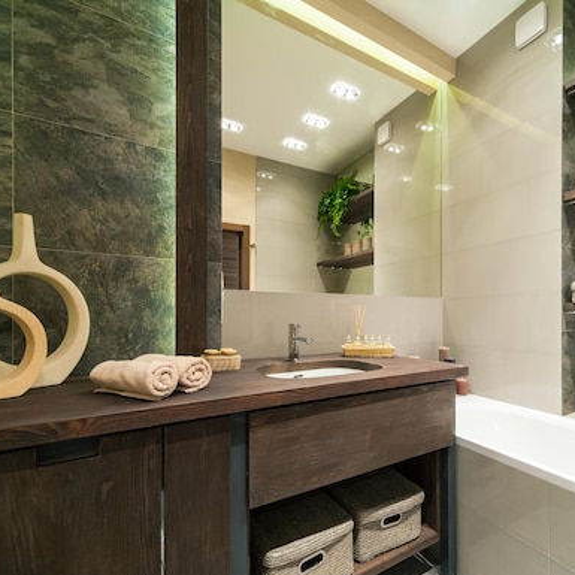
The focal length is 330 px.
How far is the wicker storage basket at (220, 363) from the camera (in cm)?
121.4
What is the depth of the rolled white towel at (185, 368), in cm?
88.0
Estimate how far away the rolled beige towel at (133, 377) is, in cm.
79.9
